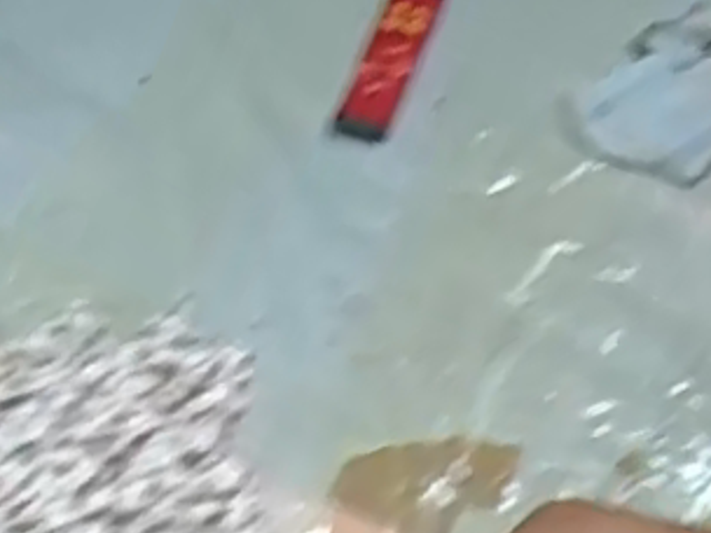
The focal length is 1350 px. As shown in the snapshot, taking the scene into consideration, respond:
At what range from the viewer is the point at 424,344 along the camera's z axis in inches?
14.90

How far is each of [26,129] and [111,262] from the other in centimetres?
6.5

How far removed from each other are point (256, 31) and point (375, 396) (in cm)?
15.4

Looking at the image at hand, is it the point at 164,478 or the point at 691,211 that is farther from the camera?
the point at 691,211

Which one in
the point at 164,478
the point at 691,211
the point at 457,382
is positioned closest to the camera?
the point at 164,478

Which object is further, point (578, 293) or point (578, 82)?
point (578, 82)

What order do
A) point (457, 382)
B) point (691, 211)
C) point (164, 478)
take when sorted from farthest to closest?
point (691, 211) → point (457, 382) → point (164, 478)

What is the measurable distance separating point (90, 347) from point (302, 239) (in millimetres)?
70

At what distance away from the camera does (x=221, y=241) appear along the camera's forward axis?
1.288 ft

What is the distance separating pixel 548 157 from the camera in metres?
0.42

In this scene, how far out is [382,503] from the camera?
1.140 ft

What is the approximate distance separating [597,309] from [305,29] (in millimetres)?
144

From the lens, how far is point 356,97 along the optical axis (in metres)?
0.43

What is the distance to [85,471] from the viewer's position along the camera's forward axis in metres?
0.33

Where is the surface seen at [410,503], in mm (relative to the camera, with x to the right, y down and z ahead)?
(14, 61, 348)

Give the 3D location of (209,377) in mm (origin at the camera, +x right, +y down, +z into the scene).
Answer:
(-39, 30, 363)

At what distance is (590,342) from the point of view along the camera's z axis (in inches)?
15.07

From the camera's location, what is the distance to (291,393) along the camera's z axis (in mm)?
367

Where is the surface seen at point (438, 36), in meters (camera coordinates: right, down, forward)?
(0.027, -0.076, 0.446)

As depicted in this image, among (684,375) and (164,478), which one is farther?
(684,375)

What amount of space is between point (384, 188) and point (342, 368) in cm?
6.9

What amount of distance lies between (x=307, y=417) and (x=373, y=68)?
128mm

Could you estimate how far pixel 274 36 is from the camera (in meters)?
0.46
